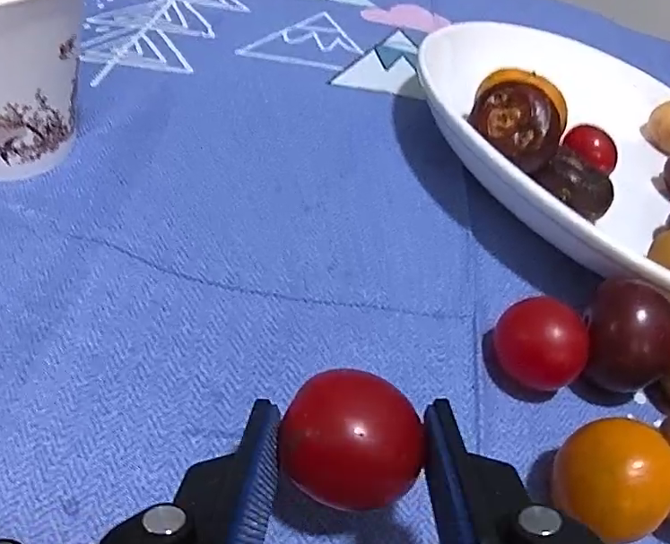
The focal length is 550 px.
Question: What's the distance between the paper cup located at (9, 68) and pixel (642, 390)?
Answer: 0.263 metres

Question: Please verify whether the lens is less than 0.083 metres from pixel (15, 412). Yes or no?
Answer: no

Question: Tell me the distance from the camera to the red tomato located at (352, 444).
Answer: 0.109 metres

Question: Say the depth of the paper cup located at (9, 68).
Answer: 0.163 metres

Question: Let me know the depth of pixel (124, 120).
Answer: 0.241 metres

